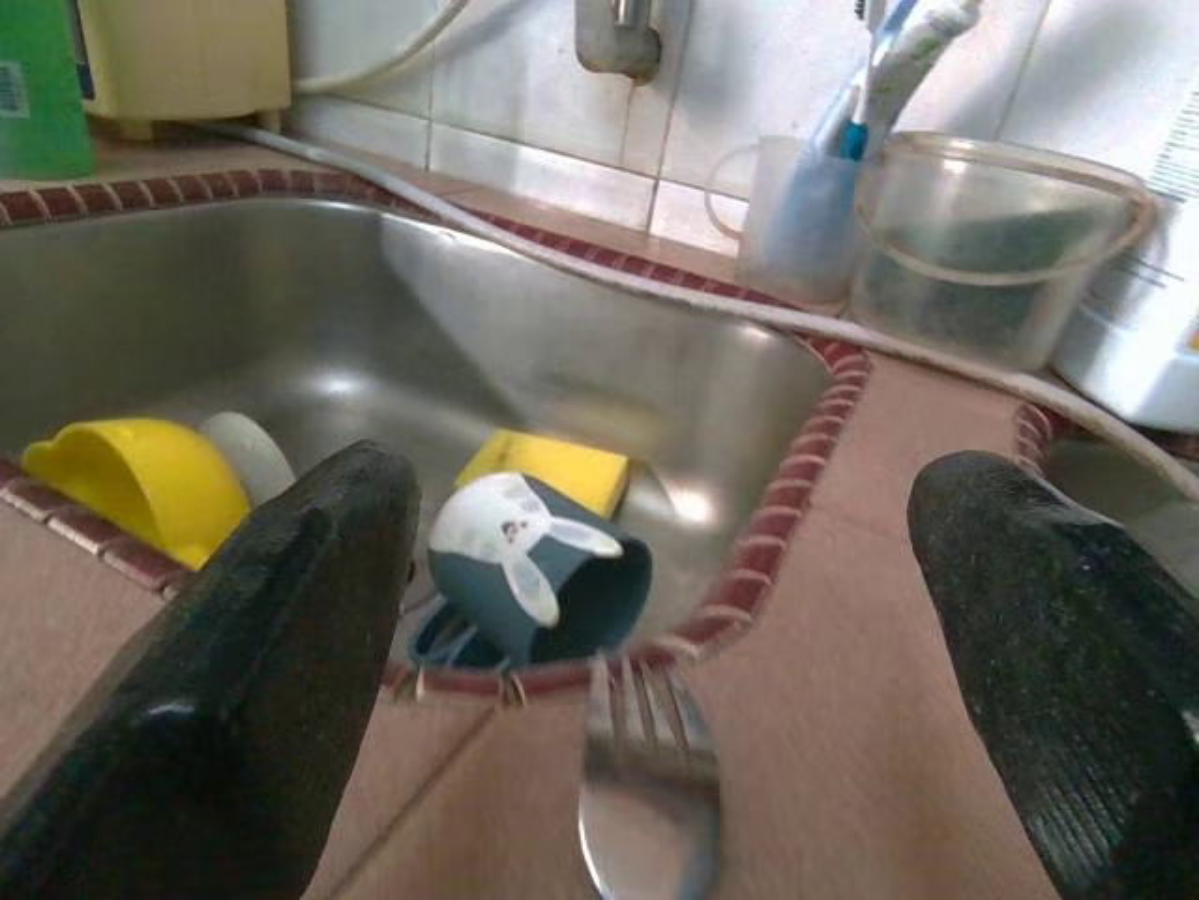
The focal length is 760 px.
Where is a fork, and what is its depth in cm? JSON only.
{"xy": [647, 797], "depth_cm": 13.5}
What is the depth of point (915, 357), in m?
0.355
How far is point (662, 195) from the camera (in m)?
0.497
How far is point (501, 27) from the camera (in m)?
0.505
